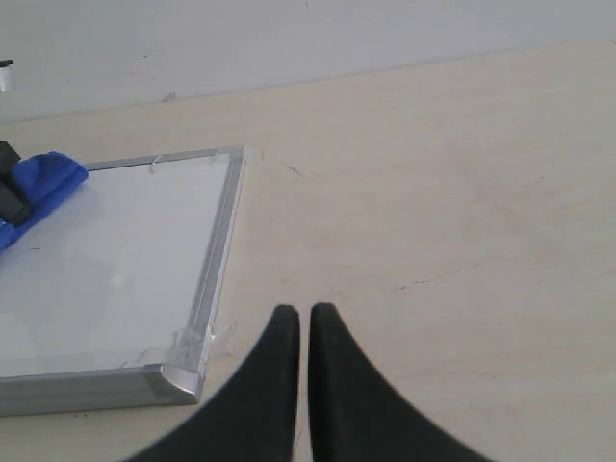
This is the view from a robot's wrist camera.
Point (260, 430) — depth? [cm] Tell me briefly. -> About 6.5 centimeters from the camera.
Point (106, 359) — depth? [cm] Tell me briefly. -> About 33.1 centimeters from the camera.
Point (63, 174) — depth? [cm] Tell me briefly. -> About 47.4 centimeters from the camera.
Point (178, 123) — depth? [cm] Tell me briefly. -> About 60.9 centimeters from the camera.
